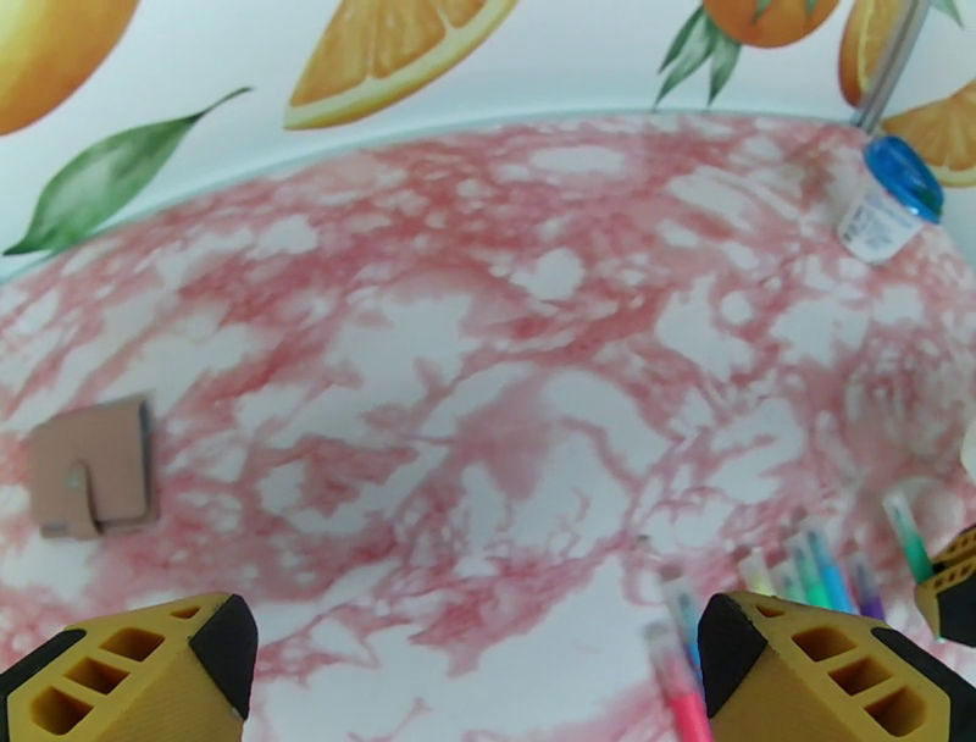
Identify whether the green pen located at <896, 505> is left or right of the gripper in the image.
Right.
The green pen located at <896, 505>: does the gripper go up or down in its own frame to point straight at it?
Down.
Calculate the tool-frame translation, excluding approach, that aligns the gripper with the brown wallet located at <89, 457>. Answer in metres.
Left 0.235 metres, down 0.067 metres.
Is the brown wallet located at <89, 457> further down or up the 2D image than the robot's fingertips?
Up.
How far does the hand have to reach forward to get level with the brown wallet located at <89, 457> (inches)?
5.3 inches.
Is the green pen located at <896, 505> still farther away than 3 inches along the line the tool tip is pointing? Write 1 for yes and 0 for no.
1
